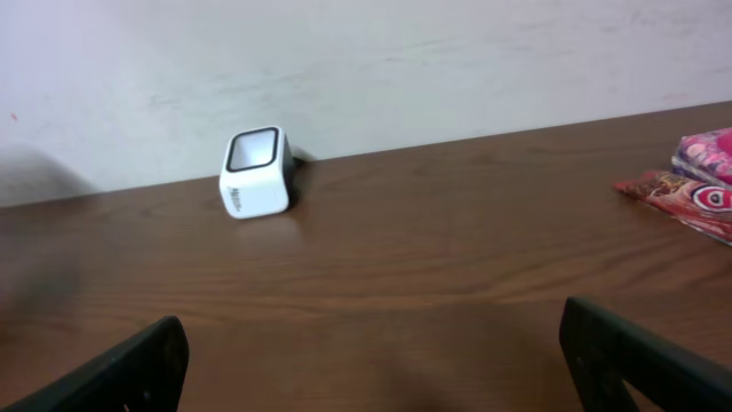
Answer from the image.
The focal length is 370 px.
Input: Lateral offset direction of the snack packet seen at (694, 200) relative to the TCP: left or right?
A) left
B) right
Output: B
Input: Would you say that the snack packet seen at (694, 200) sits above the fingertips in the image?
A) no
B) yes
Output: B
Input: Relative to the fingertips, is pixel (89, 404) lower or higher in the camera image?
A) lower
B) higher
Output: A
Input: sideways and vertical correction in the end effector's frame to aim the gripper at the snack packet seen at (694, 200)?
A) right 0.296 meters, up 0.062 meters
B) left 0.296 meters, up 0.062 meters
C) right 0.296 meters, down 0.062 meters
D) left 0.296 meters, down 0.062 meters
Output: C
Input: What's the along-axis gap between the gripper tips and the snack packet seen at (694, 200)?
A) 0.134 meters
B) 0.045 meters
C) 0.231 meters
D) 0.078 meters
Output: C
